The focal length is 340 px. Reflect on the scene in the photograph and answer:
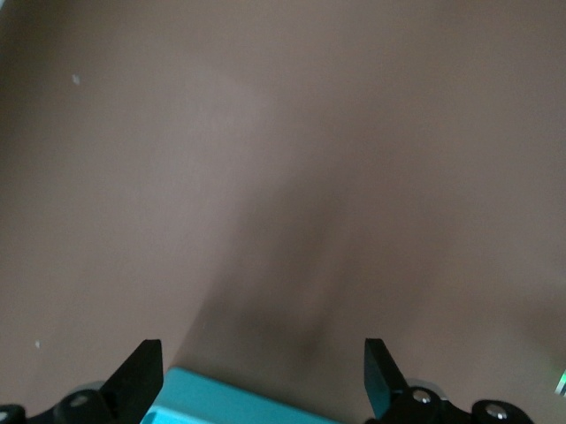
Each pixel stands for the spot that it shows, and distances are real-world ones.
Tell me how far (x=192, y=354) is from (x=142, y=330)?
7.1 centimetres

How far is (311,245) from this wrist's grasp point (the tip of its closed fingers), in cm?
30.2

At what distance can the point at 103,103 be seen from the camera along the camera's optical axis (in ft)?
1.336

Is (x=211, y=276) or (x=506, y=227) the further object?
(x=506, y=227)

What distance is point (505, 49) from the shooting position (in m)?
0.476

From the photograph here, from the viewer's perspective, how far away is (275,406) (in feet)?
1.455

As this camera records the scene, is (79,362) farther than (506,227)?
No

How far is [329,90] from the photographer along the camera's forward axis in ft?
1.462

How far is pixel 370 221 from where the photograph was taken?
47.1 cm

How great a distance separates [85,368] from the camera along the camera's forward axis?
433 millimetres

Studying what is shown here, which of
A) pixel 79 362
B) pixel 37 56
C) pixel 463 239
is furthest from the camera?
pixel 463 239

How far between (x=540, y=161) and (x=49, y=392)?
743mm

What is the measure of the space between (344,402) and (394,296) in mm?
170

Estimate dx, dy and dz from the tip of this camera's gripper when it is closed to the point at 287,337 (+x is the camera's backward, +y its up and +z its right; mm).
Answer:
(-304, -105, 13)

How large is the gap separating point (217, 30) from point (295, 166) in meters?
0.193

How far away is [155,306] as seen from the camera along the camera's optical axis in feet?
1.440

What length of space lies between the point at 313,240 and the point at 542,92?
0.396m

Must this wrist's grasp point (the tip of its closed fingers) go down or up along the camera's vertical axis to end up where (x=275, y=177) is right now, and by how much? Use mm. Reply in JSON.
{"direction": "up", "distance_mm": 111}

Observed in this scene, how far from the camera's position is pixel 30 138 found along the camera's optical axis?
40.0cm

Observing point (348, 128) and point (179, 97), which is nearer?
point (179, 97)

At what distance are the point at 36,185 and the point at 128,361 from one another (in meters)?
0.376

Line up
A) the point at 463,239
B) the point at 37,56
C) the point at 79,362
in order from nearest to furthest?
the point at 37,56, the point at 79,362, the point at 463,239

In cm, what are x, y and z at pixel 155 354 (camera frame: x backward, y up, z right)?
(-14.3, -5.9, -5.5)

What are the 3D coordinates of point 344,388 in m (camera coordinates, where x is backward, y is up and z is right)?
(-0.489, -0.248, 0.084)

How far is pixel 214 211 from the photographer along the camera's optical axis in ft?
1.439

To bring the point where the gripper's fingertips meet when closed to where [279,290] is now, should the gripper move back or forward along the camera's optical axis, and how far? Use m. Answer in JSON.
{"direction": "forward", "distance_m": 0.297}

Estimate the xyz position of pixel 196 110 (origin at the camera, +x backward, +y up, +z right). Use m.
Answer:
(-0.424, 0.130, -0.110)
